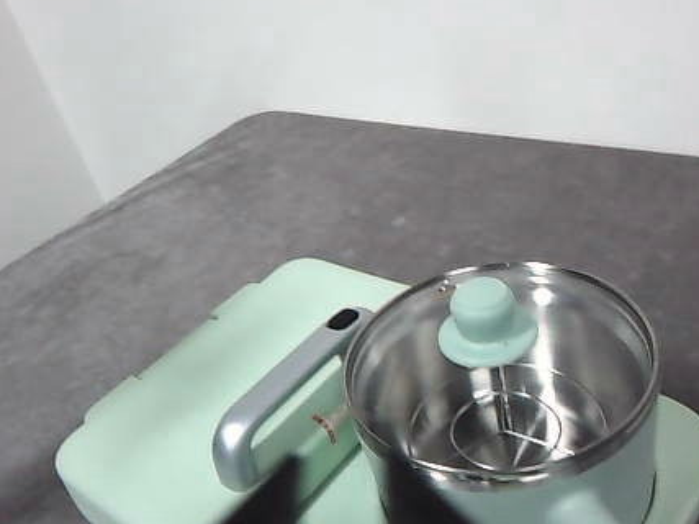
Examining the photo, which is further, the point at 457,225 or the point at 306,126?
the point at 306,126

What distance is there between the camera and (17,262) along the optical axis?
0.91 meters

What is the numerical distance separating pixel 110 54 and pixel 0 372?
79.4 centimetres

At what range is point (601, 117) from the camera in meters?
0.81

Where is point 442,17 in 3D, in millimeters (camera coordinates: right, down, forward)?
(107, -280, 865)

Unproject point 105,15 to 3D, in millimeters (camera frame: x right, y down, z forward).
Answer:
(-419, -422, 1290)

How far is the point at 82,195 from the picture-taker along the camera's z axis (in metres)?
1.65

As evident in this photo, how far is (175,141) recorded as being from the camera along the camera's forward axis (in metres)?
1.37

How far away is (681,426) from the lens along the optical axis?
1.386ft

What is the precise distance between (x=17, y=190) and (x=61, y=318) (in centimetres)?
87.0

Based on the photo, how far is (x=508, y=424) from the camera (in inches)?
15.30

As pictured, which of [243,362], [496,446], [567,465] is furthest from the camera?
[243,362]

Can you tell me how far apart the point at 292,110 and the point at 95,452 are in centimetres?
74.2

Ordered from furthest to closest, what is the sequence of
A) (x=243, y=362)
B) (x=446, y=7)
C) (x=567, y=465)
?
(x=446, y=7) → (x=243, y=362) → (x=567, y=465)

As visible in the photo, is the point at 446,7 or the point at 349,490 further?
the point at 446,7

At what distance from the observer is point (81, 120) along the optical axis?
1560mm

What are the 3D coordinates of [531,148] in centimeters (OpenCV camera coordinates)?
(20.7, -12.9, 85.3)

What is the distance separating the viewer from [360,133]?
3.263ft

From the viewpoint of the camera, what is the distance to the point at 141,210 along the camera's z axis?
958 millimetres

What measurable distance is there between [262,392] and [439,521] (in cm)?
34.0

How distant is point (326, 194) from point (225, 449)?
50.8 centimetres

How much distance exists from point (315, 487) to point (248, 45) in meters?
0.81

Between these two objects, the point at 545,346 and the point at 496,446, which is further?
the point at 545,346
